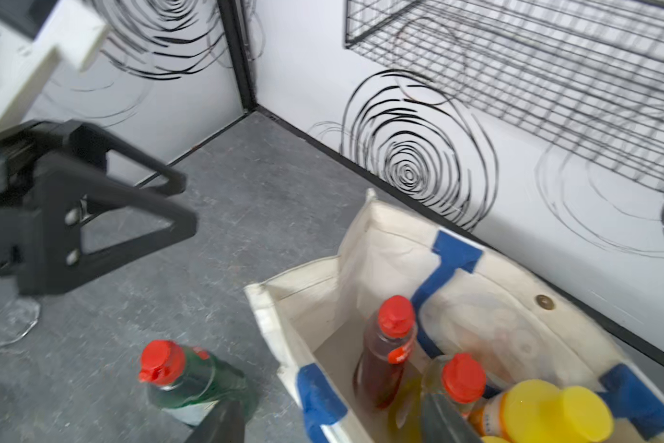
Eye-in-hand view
> Distance, please: fingertips to the yellow-green bottle at (462, 379). Answer in mm.
179 mm
> In the approach direction, what's the distance between the fingertips and the dark red bottle at (386, 358)? Answer in mm.
146 mm
> Find: distance between gripper tips and the dark green bottle at (189, 379). Answer in mm.
222 mm
> Sideways move to line up with the dark red bottle at (386, 358), please. Answer in mm.
Right: 48 mm
